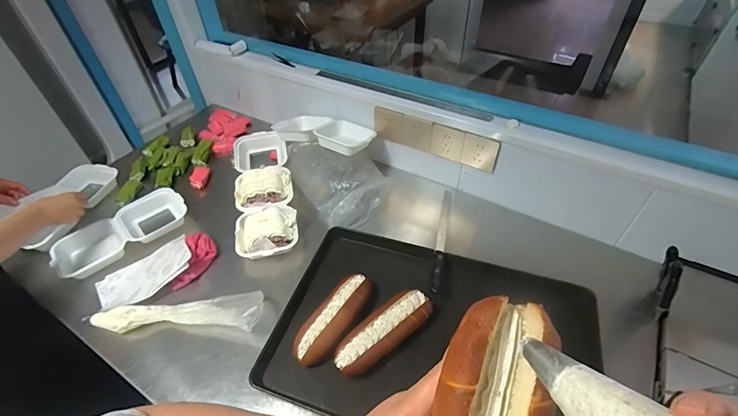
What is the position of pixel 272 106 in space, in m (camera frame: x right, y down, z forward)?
(-0.323, -0.341, 1.241)

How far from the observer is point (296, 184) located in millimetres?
970

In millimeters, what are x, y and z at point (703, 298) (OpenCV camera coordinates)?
(727, 197, 803)

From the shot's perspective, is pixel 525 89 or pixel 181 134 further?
pixel 525 89

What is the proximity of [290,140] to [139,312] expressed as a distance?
55.6 centimetres

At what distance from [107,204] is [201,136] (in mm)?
300

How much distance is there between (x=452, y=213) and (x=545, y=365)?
2.665ft

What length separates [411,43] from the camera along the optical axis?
2229 mm

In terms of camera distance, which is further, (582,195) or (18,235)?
(582,195)

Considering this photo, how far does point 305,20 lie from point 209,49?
1066 mm

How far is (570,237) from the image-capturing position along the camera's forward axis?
93.3 cm

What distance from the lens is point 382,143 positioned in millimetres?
1037

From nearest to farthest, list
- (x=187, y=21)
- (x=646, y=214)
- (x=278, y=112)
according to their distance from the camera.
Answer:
(x=646, y=214) < (x=187, y=21) < (x=278, y=112)

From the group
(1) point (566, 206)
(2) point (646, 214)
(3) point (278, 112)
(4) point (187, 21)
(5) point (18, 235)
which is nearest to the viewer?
(5) point (18, 235)

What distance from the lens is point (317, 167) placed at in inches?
36.74

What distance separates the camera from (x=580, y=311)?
2.489 feet

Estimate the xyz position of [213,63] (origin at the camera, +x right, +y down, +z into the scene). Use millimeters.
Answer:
(-500, -463, 1188)

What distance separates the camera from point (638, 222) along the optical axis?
832 mm

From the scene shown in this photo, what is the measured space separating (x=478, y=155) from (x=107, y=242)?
900mm

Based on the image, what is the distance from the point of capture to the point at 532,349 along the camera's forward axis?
217 mm

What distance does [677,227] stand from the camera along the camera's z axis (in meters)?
0.80

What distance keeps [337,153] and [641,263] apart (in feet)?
2.49

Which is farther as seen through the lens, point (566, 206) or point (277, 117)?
point (277, 117)
